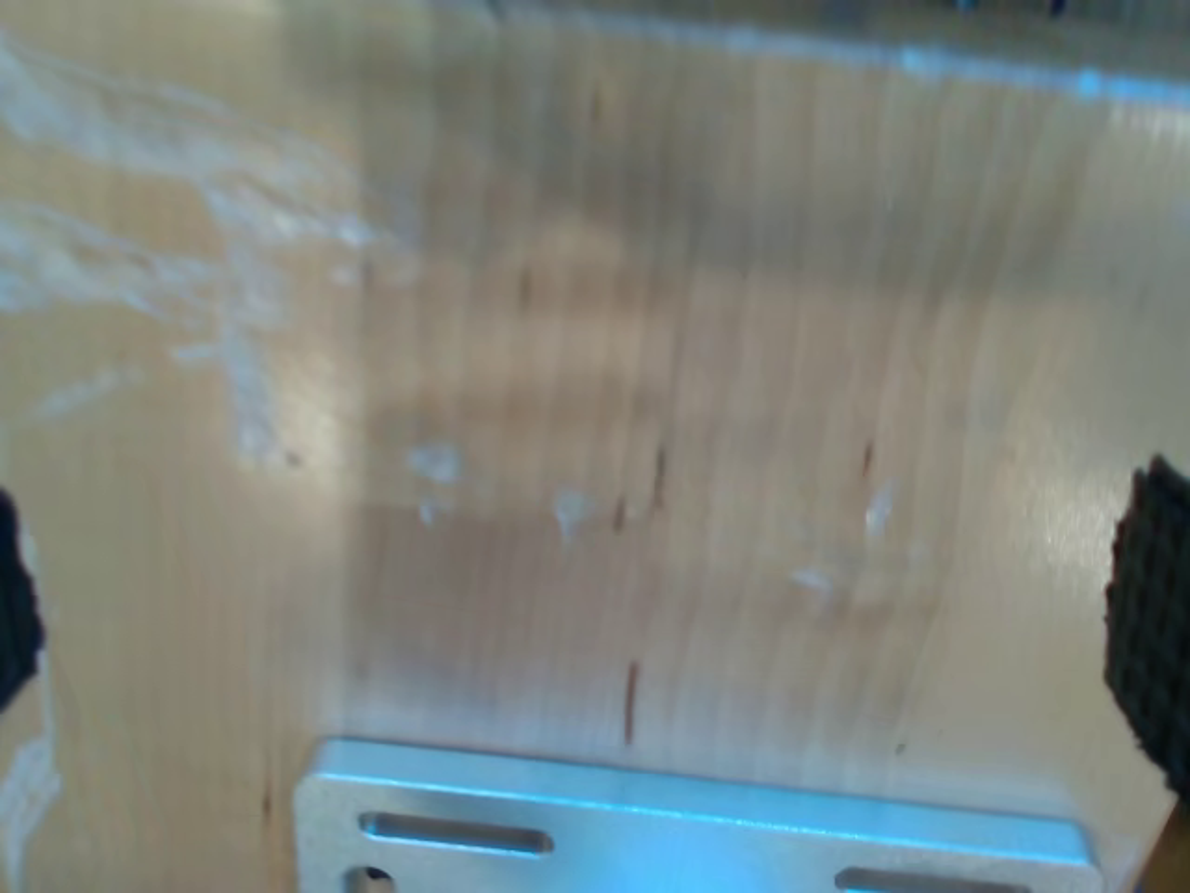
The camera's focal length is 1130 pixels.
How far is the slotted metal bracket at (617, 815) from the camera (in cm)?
18.8
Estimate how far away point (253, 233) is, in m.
0.150
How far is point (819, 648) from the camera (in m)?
0.176
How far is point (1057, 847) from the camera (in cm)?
18.7
